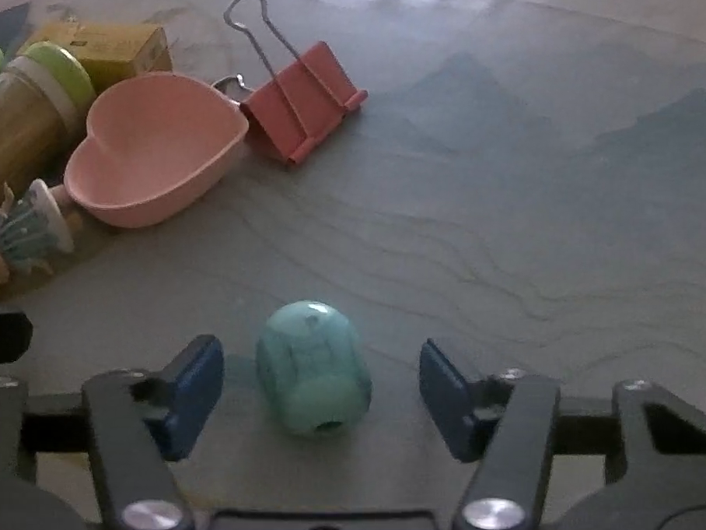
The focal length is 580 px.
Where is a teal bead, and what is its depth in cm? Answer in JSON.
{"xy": [312, 377], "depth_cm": 14.4}
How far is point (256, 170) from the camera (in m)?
0.22
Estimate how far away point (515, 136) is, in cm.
22.9
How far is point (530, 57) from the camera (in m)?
0.27
